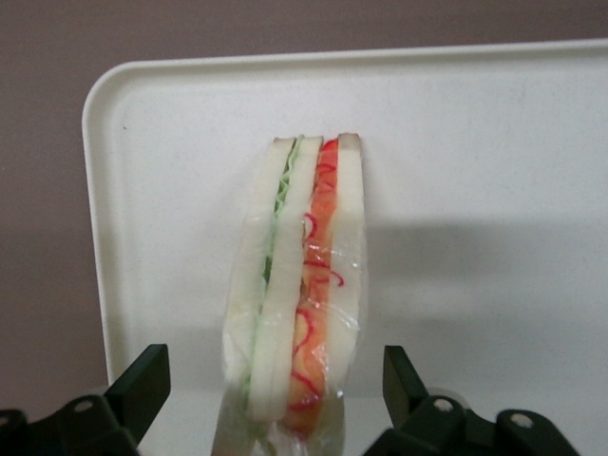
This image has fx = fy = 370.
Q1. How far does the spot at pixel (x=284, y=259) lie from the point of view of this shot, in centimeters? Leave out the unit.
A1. 13.8

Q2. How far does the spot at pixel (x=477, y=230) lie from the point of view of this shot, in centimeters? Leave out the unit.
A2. 19.6

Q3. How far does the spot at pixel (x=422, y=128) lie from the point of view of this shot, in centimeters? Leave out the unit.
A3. 19.1

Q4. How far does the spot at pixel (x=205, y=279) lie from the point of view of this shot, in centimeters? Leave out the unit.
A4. 21.8

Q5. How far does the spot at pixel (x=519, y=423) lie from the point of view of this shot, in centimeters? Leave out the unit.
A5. 9.4

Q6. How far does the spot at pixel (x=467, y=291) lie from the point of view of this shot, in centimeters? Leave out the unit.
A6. 20.1

